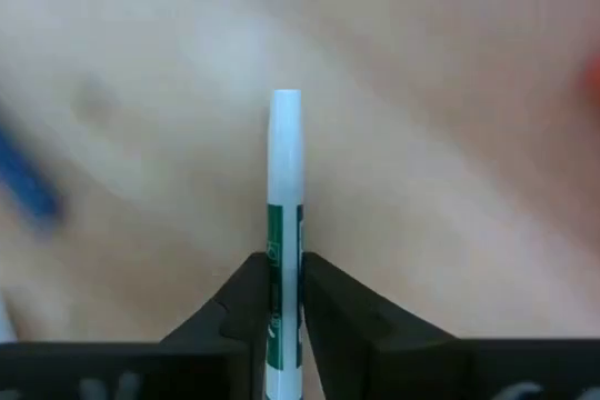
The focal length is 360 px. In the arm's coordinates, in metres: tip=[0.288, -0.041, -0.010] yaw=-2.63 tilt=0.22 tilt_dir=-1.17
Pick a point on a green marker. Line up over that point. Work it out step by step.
Green marker: at (283, 211)
Spot straight below the gripper: (283, 262)
Offset right in the image ≈ 0.000 m
Offset up in the image ≈ 0.016 m
Image right, in the arm's axes = (cos(yaw), sin(yaw)) = (cos(-2.63), sin(-2.63)) = (-0.872, -0.490)
Image up, in the arm's axes = (-sin(yaw), cos(yaw)) = (0.490, -0.872)
Move = offset right × image right + offset up × image up = 0.000 × (-0.872, -0.490) + 0.016 × (0.490, -0.872) = (0.008, -0.014) m
Goal = tip + move = (0.288, -0.041) + (0.008, -0.014) = (0.296, -0.055) m
Length of the move = √(0.008² + (-0.014)²) = 0.016 m
Lined up already (within 0.02 m)? 0.016 < 0.02, so yes
